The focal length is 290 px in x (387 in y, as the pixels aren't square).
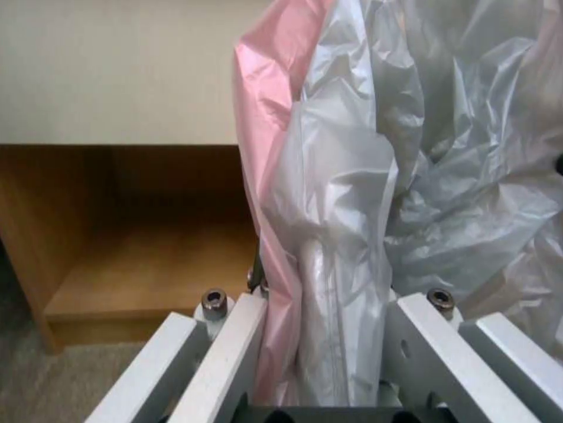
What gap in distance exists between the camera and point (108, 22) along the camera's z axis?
28.9 cm

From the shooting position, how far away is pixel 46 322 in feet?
1.456

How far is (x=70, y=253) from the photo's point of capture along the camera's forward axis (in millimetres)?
495

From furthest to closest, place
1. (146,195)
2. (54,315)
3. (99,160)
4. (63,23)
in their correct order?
(146,195)
(99,160)
(54,315)
(63,23)

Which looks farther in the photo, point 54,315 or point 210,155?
point 210,155

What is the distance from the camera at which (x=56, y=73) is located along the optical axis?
30.4 centimetres

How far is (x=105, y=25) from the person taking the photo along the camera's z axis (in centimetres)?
29.0

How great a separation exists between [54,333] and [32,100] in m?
0.291

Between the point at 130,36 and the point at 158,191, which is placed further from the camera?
the point at 158,191

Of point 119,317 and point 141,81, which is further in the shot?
point 119,317

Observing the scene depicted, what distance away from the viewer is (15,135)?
328 mm

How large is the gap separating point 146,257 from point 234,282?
17.2 cm

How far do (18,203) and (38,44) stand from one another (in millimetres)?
188

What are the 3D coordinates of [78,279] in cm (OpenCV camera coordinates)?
(-34.4, 8.6, 48.4)

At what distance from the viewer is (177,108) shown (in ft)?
1.090

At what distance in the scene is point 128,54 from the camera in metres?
0.303

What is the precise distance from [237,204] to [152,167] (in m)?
0.204

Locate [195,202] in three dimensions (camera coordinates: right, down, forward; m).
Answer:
(-0.199, -0.016, 0.664)

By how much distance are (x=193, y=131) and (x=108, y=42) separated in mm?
106

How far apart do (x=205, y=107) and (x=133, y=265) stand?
0.988 feet

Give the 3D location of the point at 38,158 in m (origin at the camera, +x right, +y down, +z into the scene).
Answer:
(-0.357, -0.058, 0.420)

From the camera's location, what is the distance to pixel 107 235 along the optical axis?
0.566 metres

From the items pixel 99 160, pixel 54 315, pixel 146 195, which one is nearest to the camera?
pixel 54 315
